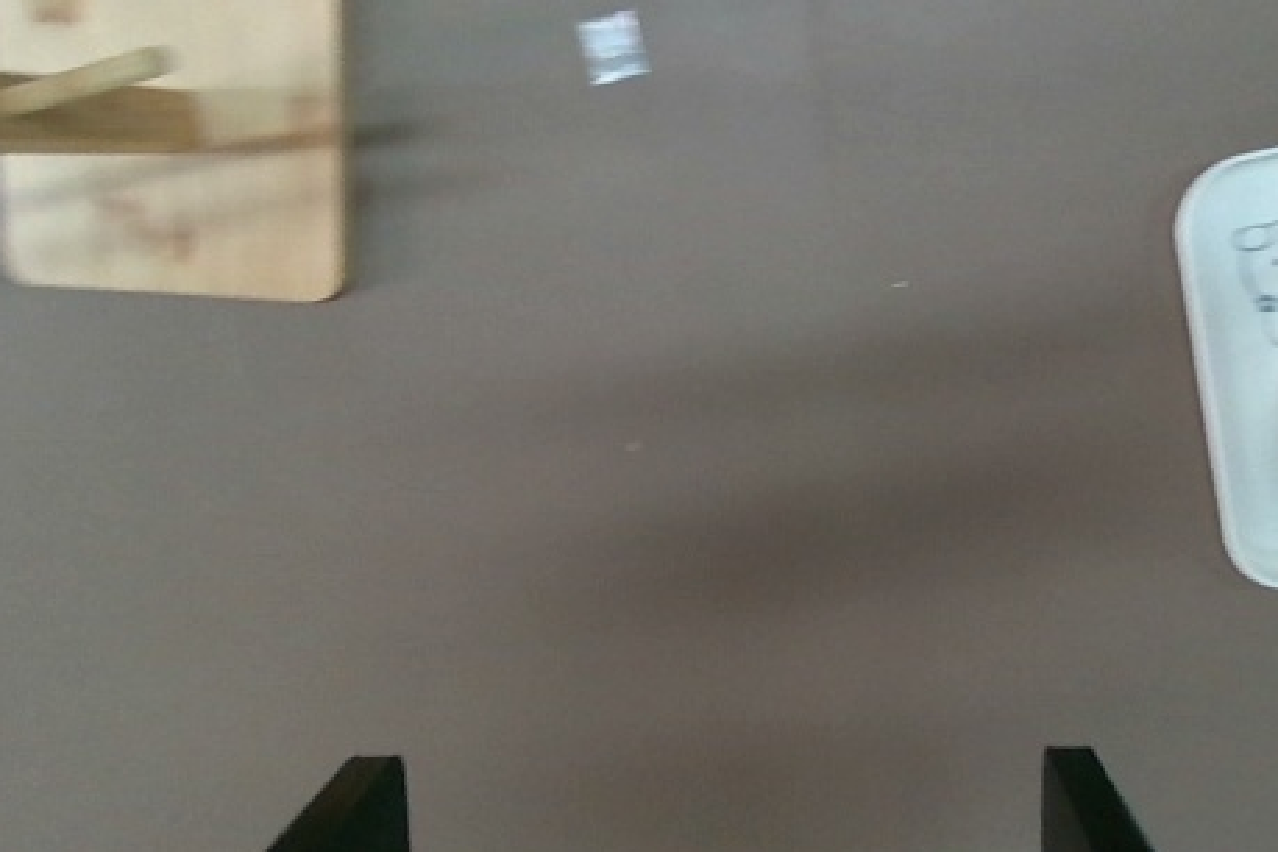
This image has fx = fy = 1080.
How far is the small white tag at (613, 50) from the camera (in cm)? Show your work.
Real size: about 3.0 cm
Opposite edges: (605, 14), (621, 79)
Size in pixels = sqrt((621 - 605)^2 + (79 - 14)^2) = 67 px
Distance = focal length * real size / size in pixels = 1080 * 3.0 / 67 = 48.4 cm
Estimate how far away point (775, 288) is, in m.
0.52
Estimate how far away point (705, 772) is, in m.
0.57
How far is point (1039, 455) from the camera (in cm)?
53.9
